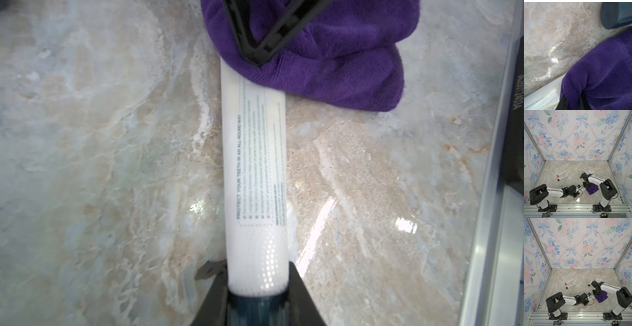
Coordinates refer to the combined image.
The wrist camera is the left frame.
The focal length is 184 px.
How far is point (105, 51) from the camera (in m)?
0.12
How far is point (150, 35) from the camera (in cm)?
12.6
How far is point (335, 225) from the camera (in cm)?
11.7
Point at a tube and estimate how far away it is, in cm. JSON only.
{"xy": [255, 169], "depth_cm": 9.1}
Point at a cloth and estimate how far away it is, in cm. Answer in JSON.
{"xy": [326, 56], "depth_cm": 12.4}
